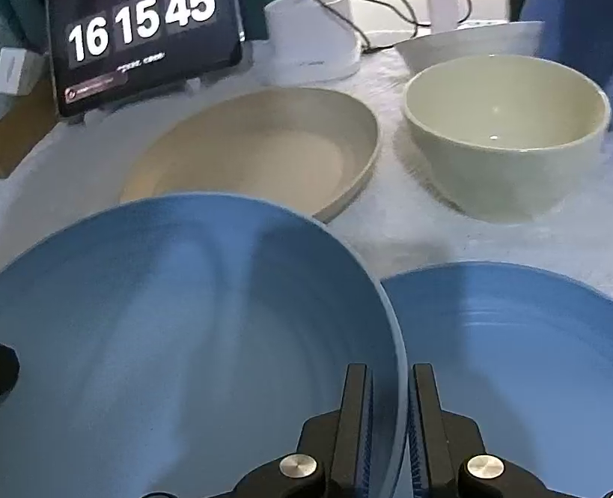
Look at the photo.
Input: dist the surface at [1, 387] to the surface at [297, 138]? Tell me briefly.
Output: ~11.1 in
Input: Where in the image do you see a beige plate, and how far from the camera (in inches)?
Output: [266, 156], 14.1 in
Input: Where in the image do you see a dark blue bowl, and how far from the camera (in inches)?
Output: [610, 13], 10.3 in
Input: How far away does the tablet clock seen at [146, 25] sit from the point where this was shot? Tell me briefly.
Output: Estimated at 18.5 in.
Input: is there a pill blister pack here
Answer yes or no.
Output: no
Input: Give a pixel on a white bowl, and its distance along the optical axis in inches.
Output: [453, 40], 10.8 in
